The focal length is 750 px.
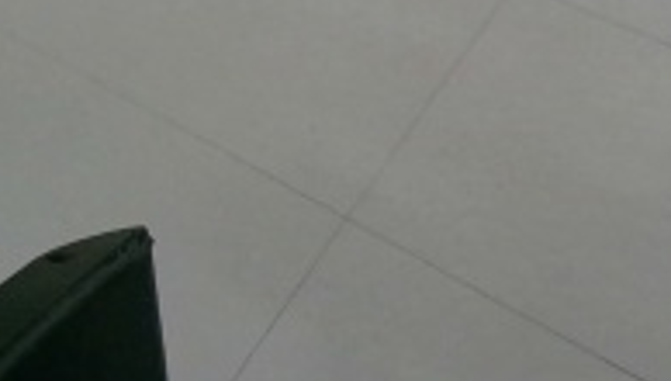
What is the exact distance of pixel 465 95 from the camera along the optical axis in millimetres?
215

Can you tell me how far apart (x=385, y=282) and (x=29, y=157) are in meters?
0.114

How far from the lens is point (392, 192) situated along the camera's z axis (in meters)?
0.206

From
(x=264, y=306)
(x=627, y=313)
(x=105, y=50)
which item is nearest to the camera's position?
(x=627, y=313)

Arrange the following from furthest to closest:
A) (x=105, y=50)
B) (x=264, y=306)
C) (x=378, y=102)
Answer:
(x=105, y=50), (x=378, y=102), (x=264, y=306)

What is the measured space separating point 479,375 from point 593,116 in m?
0.080

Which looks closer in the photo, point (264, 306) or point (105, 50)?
point (264, 306)

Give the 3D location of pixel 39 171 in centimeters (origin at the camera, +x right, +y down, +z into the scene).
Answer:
(-8.4, -0.5, 23.2)

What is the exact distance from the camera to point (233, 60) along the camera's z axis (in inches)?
9.31

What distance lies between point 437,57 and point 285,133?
50 mm

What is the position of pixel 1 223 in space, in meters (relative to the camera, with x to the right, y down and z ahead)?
(-0.092, 0.009, 0.227)

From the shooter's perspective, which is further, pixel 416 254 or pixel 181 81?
pixel 181 81

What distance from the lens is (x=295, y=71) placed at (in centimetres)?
23.0

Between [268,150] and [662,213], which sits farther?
[268,150]

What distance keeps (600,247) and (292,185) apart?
85 mm

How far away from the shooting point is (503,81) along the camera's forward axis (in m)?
0.214

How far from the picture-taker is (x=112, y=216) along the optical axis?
221mm

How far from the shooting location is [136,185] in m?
0.224

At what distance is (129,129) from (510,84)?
11.2 cm

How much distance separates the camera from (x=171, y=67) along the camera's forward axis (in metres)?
0.240

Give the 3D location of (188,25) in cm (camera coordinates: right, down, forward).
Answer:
(-4.4, -5.1, 24.6)

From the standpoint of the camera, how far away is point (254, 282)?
203 mm
